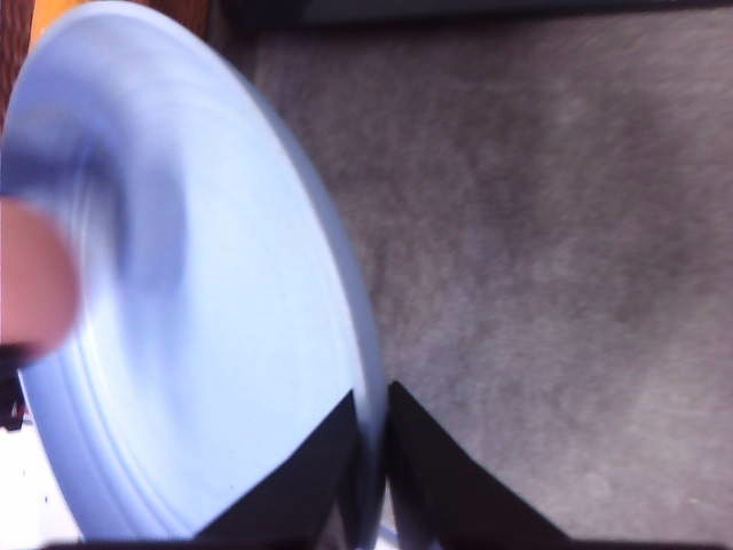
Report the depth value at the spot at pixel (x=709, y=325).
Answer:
around 15.6 cm
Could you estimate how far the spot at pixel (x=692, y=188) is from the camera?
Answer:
around 15.8 cm
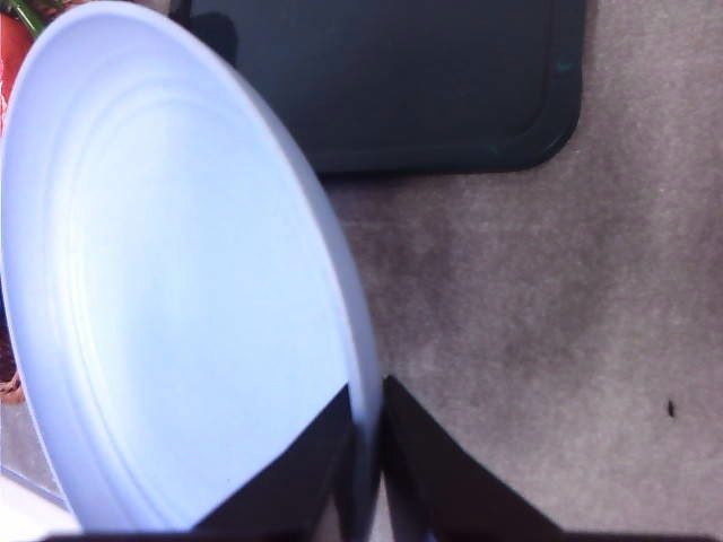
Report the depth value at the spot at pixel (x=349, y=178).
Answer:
around 25.8 cm
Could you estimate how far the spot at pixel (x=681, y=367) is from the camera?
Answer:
around 17.5 cm
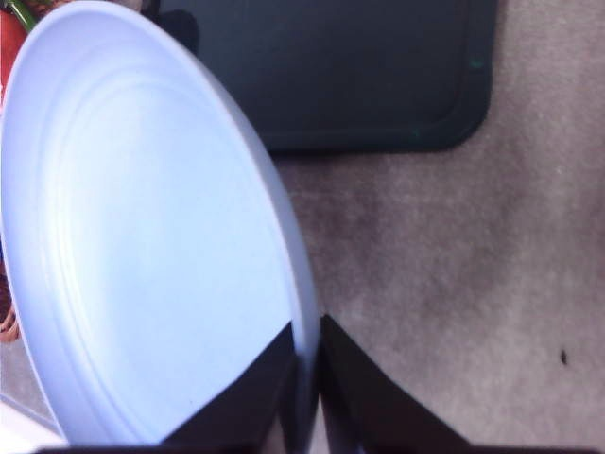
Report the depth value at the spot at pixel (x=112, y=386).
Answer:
around 20.7 cm
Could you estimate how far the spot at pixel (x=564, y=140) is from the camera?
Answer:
around 18.2 cm
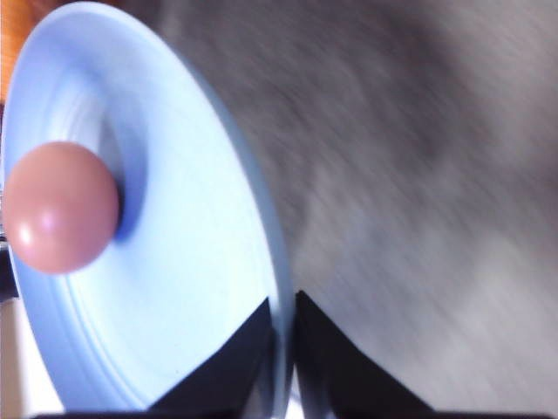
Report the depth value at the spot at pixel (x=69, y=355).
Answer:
around 21.2 cm
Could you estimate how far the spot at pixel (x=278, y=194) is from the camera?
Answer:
around 20.4 cm
